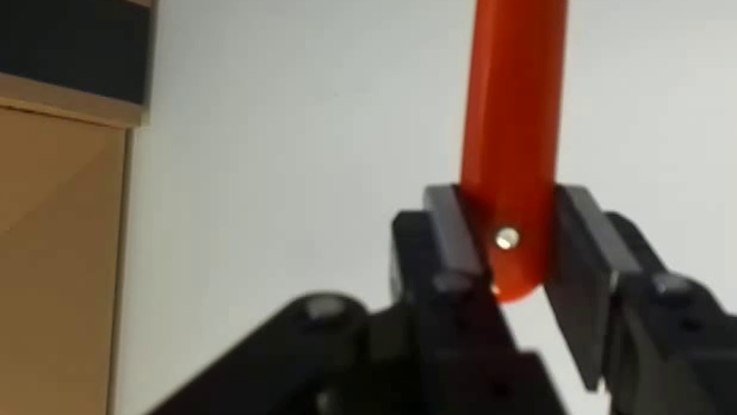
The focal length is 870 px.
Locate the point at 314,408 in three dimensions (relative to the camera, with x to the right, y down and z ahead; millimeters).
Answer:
(-7, 24, 106)

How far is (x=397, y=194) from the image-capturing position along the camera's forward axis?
92.3 cm

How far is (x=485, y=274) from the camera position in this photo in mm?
133

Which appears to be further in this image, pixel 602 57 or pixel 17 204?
pixel 17 204

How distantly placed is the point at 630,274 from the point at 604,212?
24 mm

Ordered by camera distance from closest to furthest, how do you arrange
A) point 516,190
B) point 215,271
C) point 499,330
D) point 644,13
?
point 499,330
point 516,190
point 644,13
point 215,271

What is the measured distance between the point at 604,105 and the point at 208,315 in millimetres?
599

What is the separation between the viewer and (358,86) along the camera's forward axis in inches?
38.31

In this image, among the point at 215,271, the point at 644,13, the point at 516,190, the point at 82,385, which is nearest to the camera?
the point at 516,190

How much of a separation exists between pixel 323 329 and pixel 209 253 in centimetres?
105.2

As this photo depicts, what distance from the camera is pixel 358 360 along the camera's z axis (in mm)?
113

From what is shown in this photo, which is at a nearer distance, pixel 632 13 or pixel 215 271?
pixel 632 13

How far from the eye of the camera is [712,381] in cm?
10.3

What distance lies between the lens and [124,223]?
4.231 feet

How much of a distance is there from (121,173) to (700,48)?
855 mm

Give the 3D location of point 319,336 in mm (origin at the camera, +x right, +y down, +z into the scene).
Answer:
(-6, 17, 114)

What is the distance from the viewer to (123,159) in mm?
1290

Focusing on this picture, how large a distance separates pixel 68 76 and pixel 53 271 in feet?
0.885

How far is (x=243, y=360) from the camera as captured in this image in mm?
109

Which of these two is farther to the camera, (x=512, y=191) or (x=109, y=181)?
(x=109, y=181)

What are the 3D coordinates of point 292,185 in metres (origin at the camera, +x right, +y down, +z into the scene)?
(-0.091, -0.027, 1.039)

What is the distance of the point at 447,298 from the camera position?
12.7cm

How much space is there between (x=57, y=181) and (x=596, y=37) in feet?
2.551
